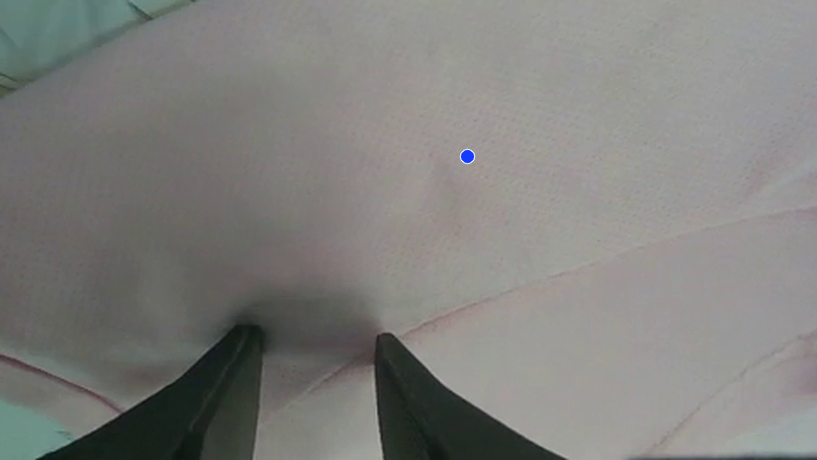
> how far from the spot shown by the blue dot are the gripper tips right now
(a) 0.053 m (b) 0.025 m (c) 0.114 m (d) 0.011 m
a
